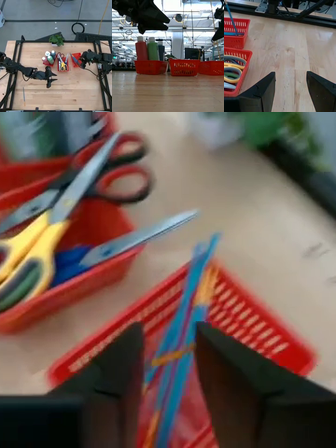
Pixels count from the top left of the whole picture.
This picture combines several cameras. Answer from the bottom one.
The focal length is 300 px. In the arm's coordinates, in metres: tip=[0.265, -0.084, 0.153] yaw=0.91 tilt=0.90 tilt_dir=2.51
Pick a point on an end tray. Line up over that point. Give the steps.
End tray: at (248, 331)
Where the gripper would land: (158, 398)
Gap right in the picture ~ 0.071 m
Gap up in the picture ~ 0.047 m
Picture right, in the arm's axes = (cos(yaw), sin(yaw)) = (cos(0.91), sin(0.91)) = (0.614, 0.790)
Picture up, in the arm's axes = (-sin(yaw), cos(yaw)) = (-0.790, 0.614)
Move = gap right * picture right + gap up * picture up = 0.071 * (0.614, 0.790) + 0.047 * (-0.790, 0.614) = (0.006, 0.085) m
Goal = tip + move = (0.265, -0.084) + (0.006, 0.085) = (0.271, 0.001) m
Distance to move = sqrt(0.006**2 + 0.085**2) = 0.085 m
Lined up before moving (within 0.02 m)? 0.085 >= 0.02, so no
